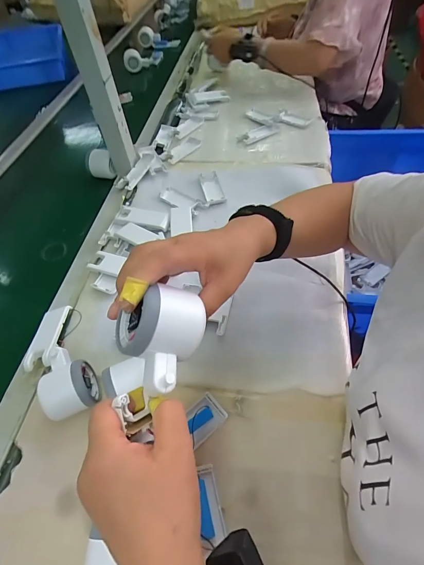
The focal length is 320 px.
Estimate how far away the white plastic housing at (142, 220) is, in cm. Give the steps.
Opposite edges: (116, 215), (169, 223)
True span ≈ 9.9 cm
Span in the image = √((169 - 116)² + (223 - 215)²) = 54 px
Depth = focal length × true span / span in the image = 320 × 9.9 / 54 = 58.7 cm
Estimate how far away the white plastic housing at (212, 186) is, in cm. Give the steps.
Opposite edges: (206, 172), (217, 204)
True span ≈ 6.8 cm
Span in the image = √((217 - 206)² + (204 - 172)²) = 34 px
Depth = focal length × true span / span in the image = 320 × 6.8 / 34 = 64.0 cm
